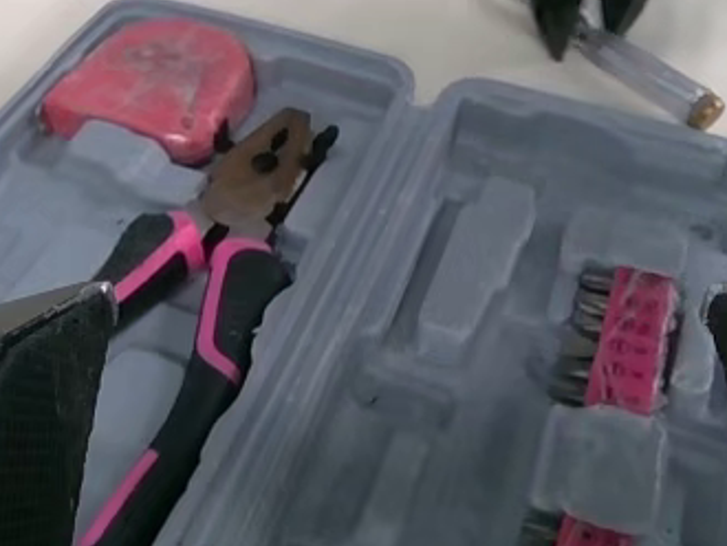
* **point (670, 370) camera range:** 9 inches
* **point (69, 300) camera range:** 3 inches
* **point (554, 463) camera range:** 8 inches
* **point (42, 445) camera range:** 3 inches
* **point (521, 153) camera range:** 11 inches
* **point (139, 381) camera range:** 9 inches
